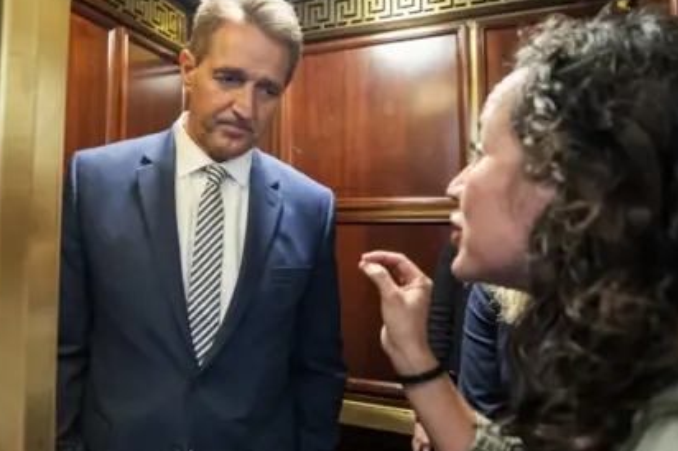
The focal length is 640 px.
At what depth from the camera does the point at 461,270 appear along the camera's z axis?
2.55ft

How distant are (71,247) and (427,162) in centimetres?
144

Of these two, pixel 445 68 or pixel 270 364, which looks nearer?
pixel 270 364

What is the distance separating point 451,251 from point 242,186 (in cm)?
91

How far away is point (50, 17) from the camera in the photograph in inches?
13.1

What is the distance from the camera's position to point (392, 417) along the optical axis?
2.14 m

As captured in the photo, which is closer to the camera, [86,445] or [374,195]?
[86,445]

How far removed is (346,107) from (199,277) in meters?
1.42

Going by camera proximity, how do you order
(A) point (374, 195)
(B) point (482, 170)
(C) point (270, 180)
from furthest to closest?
(A) point (374, 195) > (C) point (270, 180) > (B) point (482, 170)

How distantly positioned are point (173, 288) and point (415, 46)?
1536mm

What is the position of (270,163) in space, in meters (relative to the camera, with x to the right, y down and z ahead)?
(-0.13, -0.11, 1.16)

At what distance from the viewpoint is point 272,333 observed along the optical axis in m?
1.03

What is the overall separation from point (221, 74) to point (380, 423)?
1.45 metres

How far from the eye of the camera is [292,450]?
3.51 ft

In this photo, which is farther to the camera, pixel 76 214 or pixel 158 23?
pixel 158 23

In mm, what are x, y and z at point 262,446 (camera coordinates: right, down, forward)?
(-122, 350, 1004)

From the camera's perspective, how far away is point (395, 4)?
7.37ft

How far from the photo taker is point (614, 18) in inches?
27.9

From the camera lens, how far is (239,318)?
0.99 m

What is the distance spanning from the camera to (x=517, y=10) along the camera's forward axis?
213 cm

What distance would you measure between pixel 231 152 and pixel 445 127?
4.05 feet

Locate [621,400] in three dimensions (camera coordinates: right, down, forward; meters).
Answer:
(0.24, 0.15, 0.56)

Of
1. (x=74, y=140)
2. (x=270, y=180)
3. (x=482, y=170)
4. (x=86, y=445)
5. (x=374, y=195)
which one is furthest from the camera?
(x=374, y=195)
